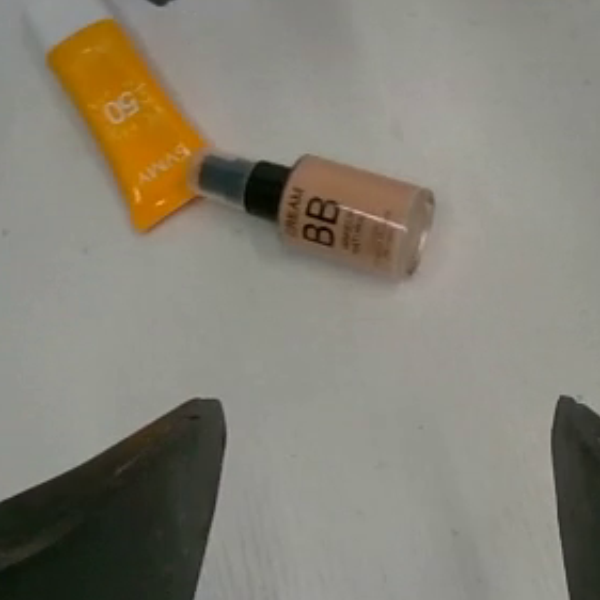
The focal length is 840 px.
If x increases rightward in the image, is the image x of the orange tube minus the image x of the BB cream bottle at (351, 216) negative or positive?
Negative
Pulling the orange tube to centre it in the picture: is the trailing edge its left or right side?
Left
